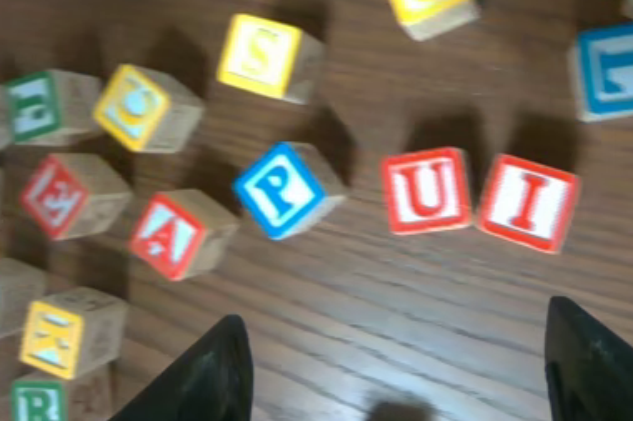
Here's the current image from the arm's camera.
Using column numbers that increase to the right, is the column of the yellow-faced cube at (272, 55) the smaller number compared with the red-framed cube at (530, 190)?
yes
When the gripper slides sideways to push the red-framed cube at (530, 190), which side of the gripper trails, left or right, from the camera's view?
left
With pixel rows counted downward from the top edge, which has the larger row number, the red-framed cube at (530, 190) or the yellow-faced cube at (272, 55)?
the red-framed cube
